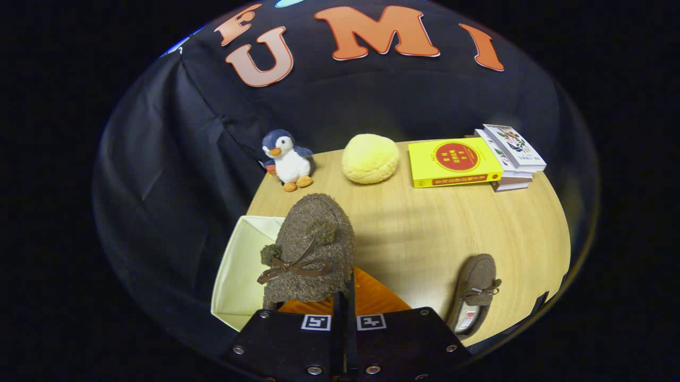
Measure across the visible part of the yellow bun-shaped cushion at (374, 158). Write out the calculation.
Actual size ~ 15.3 cm
Edge pixels: (342, 158), (398, 158)
Size in the image = 398 - 342 = 56 px
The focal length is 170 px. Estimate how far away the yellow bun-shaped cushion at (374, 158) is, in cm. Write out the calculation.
Distance = focal length * actual size / size in the image = 170 * 15.3 / 56 = 46.4 cm
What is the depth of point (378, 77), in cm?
42.9
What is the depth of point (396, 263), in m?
0.342
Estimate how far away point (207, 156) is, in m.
0.661
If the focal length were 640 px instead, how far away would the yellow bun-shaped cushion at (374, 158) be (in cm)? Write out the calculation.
Distance = focal length * actual size / size in the image = 640 * 15.3 / 56 = 174.9 cm
